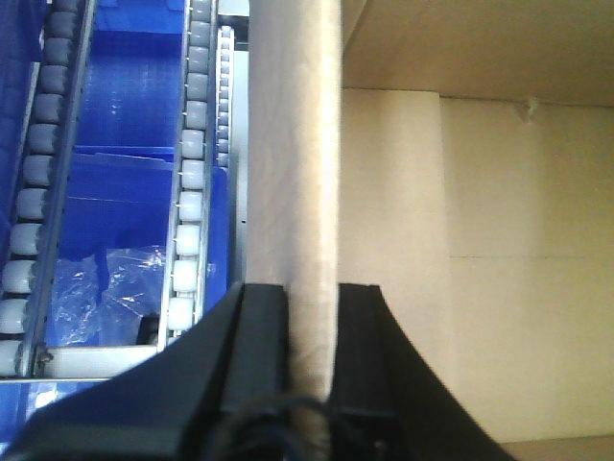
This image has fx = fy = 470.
Operator: Give me the direct distance from the box at pixel (293, 145) to the spot at pixel (471, 435). Round it.
Robot: approx 7 cm
Operator: Give me the direct distance from the spot at pixel (538, 37) to the spot at pixel (178, 364). Round it.
Robot: approx 30 cm
Operator: Give me the direct distance from the spot at pixel (312, 296) to the spot at pixel (189, 188). Round it.
Robot: approx 42 cm
